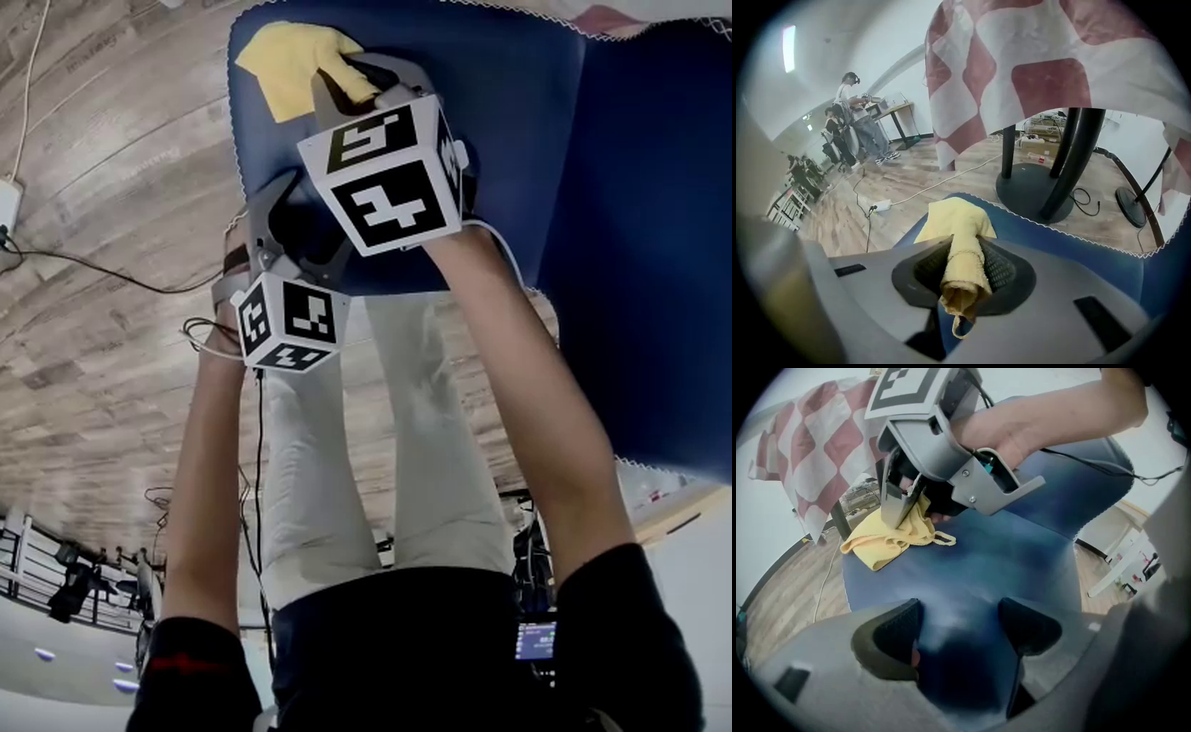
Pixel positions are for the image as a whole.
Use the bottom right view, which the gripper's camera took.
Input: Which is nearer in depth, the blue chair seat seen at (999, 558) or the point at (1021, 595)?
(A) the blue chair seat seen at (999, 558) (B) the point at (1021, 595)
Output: (B) the point at (1021, 595)
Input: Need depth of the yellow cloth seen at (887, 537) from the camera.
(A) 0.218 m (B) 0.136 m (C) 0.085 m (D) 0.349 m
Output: (B) 0.136 m
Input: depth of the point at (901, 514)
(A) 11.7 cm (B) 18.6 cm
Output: (A) 11.7 cm
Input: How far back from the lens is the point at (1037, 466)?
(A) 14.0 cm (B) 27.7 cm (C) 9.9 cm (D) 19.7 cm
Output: (D) 19.7 cm
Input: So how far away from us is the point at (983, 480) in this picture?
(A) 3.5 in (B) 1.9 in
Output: (A) 3.5 in
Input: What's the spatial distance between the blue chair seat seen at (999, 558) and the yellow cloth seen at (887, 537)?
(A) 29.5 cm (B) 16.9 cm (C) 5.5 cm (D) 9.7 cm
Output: (B) 16.9 cm
